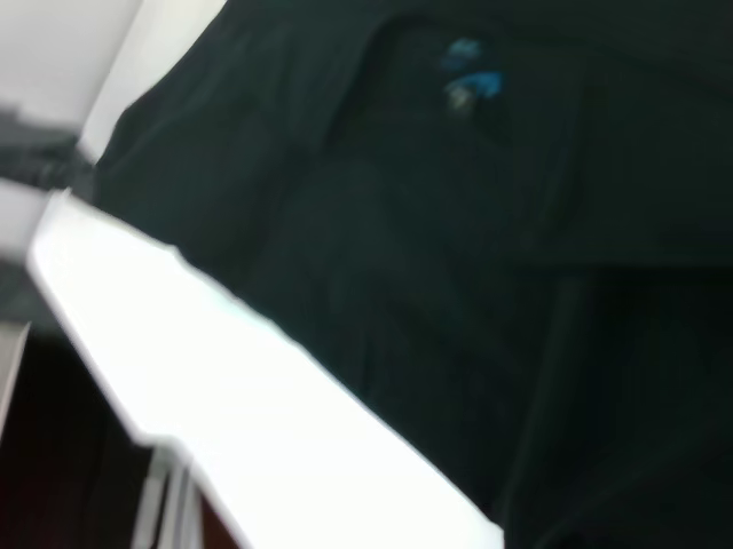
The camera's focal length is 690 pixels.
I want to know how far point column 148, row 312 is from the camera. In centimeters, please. 51.4 cm
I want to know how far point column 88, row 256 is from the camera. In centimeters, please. 62.2 cm
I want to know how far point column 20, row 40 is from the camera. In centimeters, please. 71.6 cm
